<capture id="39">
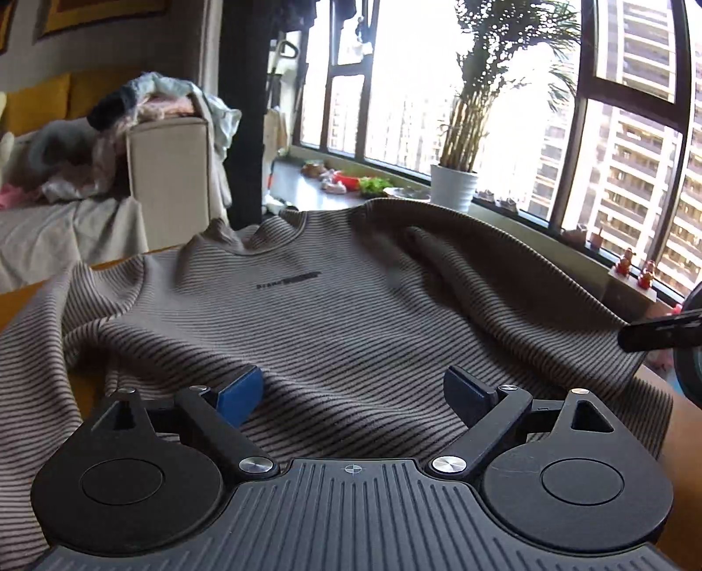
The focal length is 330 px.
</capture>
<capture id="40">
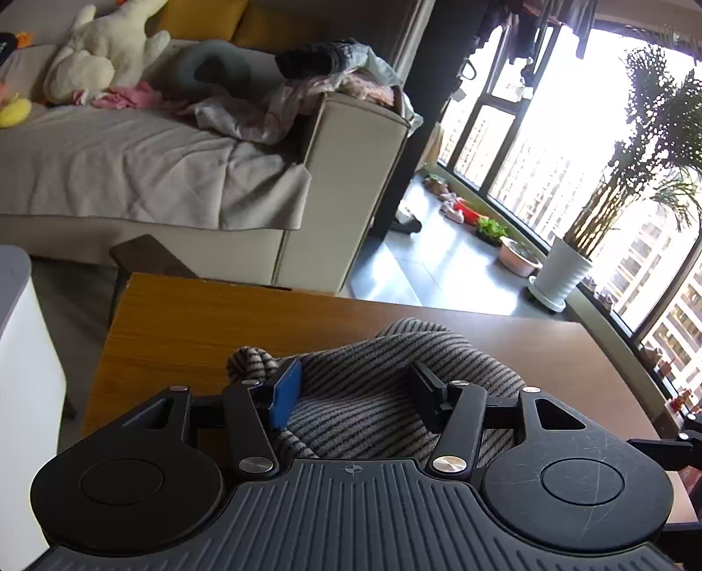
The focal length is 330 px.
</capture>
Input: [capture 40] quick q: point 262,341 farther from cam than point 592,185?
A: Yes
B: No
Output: B
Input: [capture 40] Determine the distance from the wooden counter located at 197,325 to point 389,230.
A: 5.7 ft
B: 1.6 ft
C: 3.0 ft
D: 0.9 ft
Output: A
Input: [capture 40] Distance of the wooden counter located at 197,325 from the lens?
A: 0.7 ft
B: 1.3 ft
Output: A
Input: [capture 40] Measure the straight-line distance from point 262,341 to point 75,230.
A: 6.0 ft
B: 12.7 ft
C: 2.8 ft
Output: C
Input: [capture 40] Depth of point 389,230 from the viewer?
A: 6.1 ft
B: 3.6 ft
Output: A
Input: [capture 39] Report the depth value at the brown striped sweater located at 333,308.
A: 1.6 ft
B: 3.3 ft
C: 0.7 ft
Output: C
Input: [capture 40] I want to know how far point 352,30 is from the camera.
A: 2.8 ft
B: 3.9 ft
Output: B
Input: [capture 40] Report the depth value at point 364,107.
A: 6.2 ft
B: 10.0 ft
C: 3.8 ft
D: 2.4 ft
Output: D
